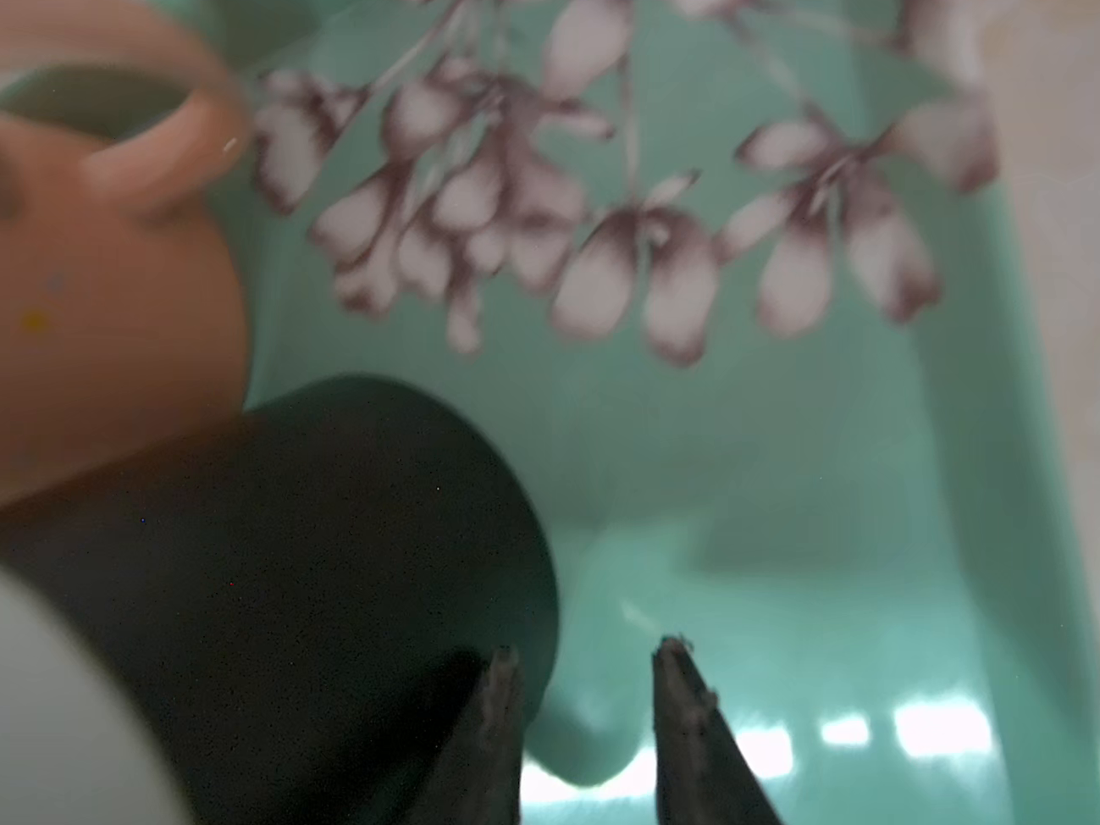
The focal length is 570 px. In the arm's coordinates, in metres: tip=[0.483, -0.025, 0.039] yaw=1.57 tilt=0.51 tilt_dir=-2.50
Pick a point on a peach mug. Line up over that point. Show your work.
Peach mug: pixel (15, 307)
Spot straight below the gripper: (623, 613)
Offset right in the picture ≈ -0.088 m
Offset up in the picture ≈ 0.057 m
Picture right, in the arm's axes = (cos(yaw), sin(yaw)) = (cos(1.57), sin(1.57)) = (0.001, 1.000)
Picture up, in the arm's axes = (-sin(yaw), cos(yaw)) = (-1.000, 0.001)
Move = offset right × picture right + offset up × picture up = -0.088 × (0.001, 1.000) + 0.057 × (-1.000, 0.001) = (-0.057, -0.088) m
Target = tip + move = (0.483, -0.025) + (-0.057, -0.088) = (0.426, -0.113) m
Distance to move = √((-0.057)² + (-0.088)²) = 0.105 m
Already lined up (within 0.02 m)? 0.105 ≥ 0.02, so no
